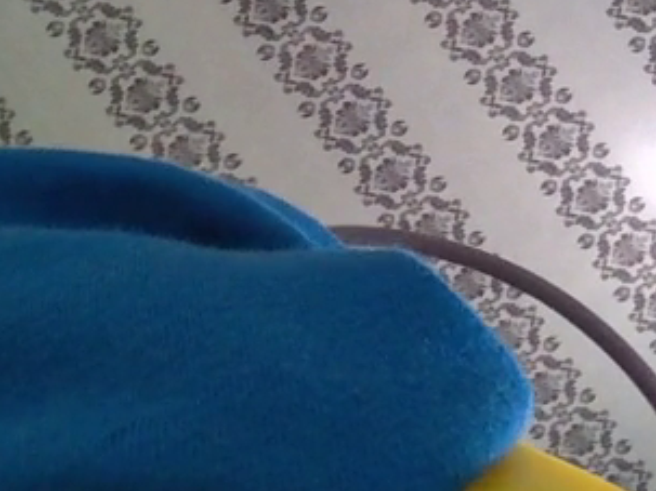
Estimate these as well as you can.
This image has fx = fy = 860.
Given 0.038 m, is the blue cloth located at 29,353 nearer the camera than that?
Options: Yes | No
No
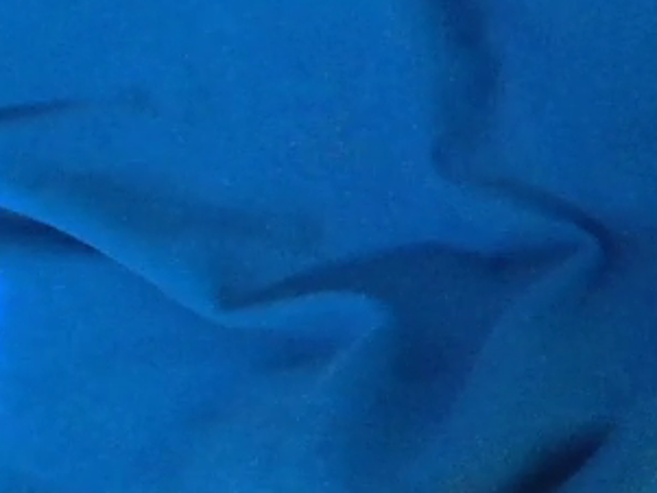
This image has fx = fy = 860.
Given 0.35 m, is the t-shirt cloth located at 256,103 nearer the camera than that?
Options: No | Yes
Yes
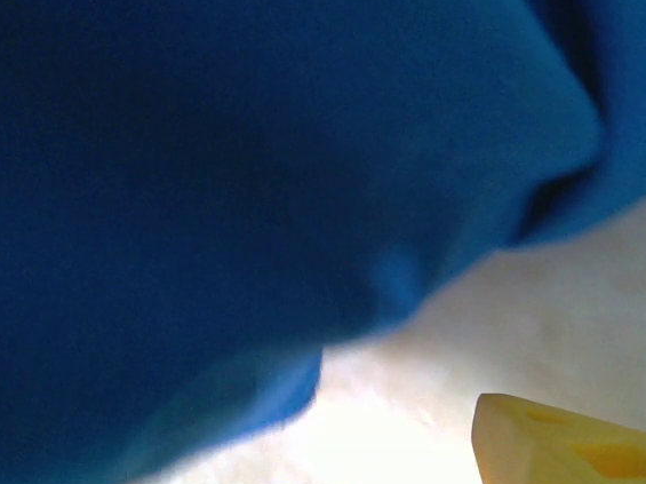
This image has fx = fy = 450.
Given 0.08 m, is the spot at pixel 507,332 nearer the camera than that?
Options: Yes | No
No
